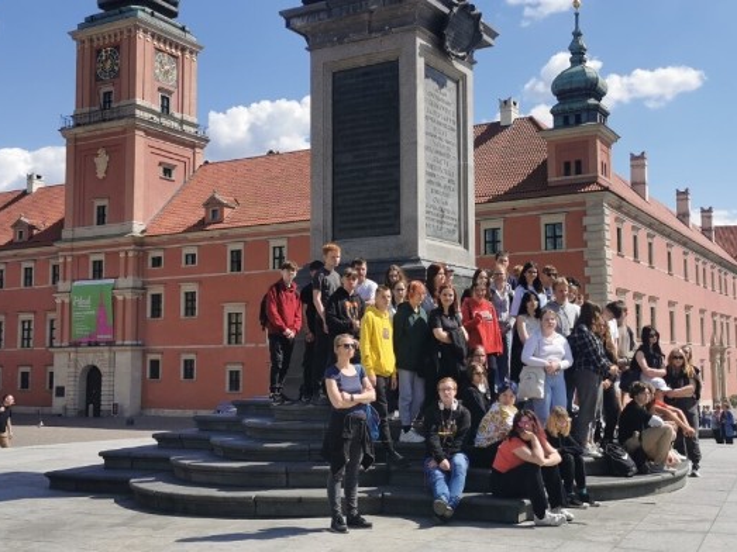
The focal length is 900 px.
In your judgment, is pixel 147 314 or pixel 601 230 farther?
pixel 147 314

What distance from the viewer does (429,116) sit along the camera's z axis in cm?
1216

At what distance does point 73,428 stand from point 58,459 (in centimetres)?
2218

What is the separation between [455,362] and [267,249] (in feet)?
115

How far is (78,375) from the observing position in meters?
48.1

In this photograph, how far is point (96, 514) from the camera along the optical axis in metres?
9.16

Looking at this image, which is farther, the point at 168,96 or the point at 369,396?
the point at 168,96

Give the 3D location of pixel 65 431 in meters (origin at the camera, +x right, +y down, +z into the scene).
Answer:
(-11.54, 5.95, 35.12)

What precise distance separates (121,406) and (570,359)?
40.5 metres

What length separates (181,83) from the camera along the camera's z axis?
5108 cm

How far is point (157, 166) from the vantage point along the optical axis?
161 ft

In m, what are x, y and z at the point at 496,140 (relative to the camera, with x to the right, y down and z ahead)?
(5.95, -6.31, 41.36)

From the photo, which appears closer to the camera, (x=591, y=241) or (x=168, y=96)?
(x=591, y=241)

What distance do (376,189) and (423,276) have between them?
1508 mm

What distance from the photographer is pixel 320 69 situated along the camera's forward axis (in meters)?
12.7

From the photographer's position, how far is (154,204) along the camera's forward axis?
1924 inches

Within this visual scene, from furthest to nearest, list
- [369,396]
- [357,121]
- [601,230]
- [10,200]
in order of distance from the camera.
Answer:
[10,200] > [601,230] > [357,121] > [369,396]

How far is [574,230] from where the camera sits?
36.2 meters

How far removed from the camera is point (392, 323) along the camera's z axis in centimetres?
954

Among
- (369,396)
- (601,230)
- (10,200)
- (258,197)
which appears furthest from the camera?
(10,200)

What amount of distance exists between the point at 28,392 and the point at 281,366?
44287mm

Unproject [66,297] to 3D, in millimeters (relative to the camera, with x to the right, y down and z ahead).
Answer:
(-16085, 1170, 49157)

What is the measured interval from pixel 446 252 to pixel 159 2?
43.6m
